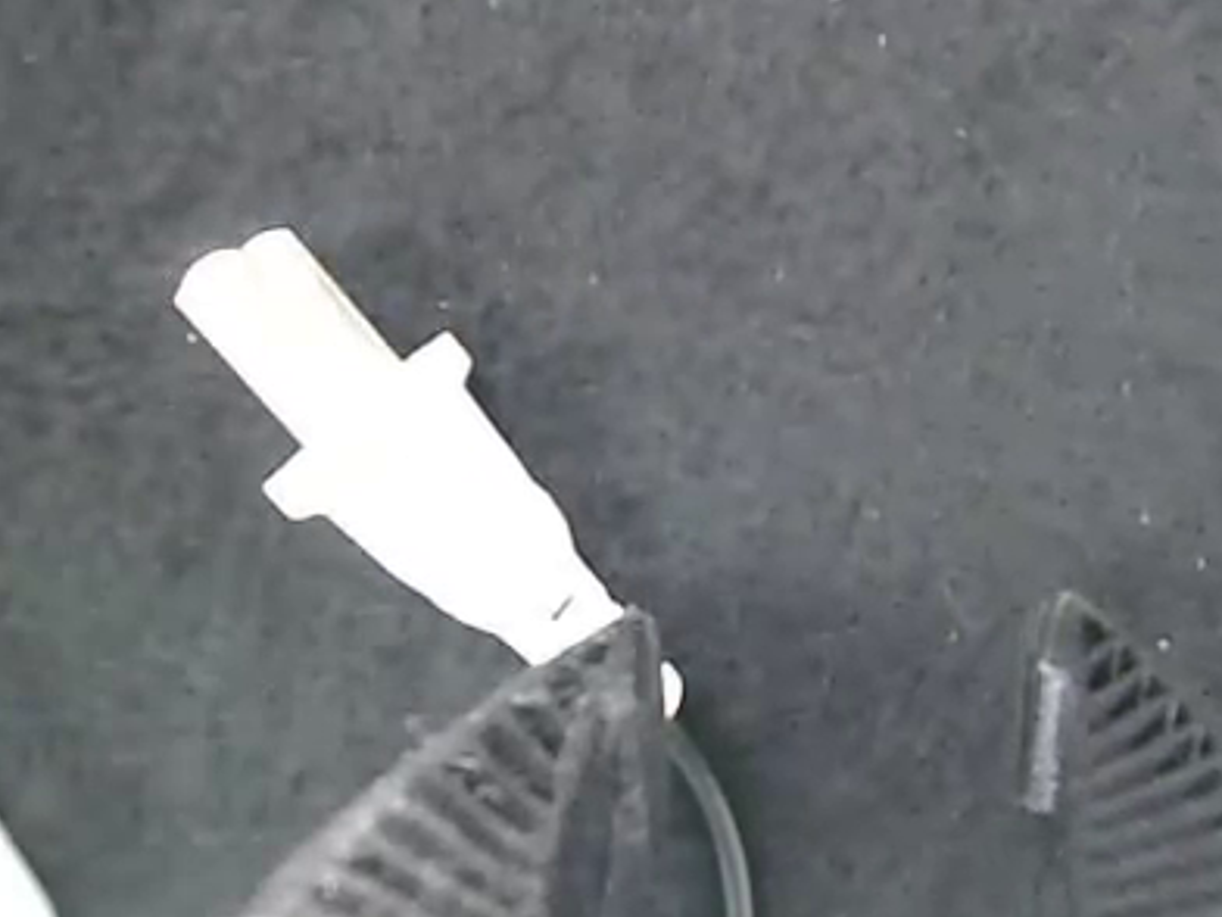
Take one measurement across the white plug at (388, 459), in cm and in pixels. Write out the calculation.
True size ≈ 4.1 cm
Edges: (255, 237), (494, 635)
Size in the image = sqrt((494 - 255)^2 + (635 - 237)^2) = 464 px
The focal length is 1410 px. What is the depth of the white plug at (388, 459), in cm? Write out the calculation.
Distance = focal length * true size / size in the image = 1410 * 4.1 / 464 = 12.5 cm
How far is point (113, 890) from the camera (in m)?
0.127
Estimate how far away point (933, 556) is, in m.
0.132
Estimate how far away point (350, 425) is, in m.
0.121
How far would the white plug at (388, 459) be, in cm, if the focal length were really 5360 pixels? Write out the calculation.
Distance = focal length * true size / size in the image = 5360 * 4.1 / 464 = 47.4 cm
